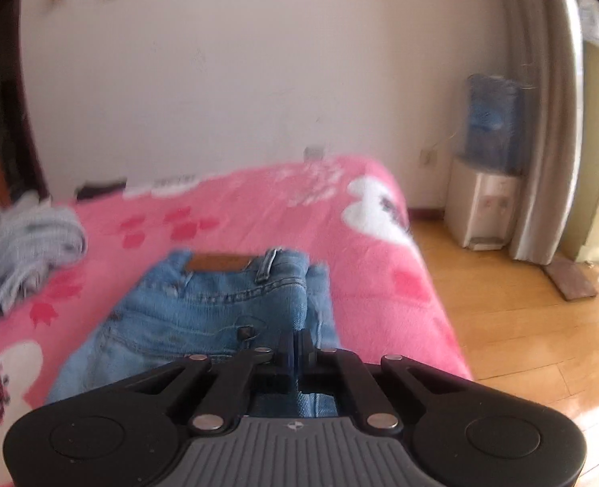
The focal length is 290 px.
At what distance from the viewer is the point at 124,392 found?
0.059 m

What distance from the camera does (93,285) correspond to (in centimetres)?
30.8

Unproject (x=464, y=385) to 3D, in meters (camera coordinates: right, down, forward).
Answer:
(0.045, 0.037, 0.065)

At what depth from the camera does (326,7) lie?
92.2 centimetres

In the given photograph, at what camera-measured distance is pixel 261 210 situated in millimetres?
426

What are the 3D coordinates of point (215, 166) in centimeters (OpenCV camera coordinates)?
(-38.7, -35.8, 131.6)

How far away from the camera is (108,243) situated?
398mm

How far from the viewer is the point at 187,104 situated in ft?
3.800

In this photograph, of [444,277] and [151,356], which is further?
[444,277]

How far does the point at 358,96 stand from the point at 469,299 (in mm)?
897

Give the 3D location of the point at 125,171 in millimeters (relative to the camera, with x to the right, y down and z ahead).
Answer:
(-889, -384, 1323)

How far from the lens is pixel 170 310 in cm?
21.1

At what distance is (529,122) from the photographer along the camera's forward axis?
825 mm

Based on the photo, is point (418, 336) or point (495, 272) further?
point (495, 272)

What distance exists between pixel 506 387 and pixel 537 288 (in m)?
0.535

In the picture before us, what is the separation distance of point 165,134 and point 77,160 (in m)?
0.616

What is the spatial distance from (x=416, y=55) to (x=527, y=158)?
60.7 cm

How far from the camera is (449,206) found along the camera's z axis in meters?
1.283

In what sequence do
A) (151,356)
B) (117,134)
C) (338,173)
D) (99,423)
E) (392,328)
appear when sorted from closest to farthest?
(99,423) → (151,356) → (392,328) → (338,173) → (117,134)

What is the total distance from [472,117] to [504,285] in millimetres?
677

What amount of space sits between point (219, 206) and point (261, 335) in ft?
1.043

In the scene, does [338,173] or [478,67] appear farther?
[478,67]

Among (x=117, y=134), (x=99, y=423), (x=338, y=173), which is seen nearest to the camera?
(x=99, y=423)
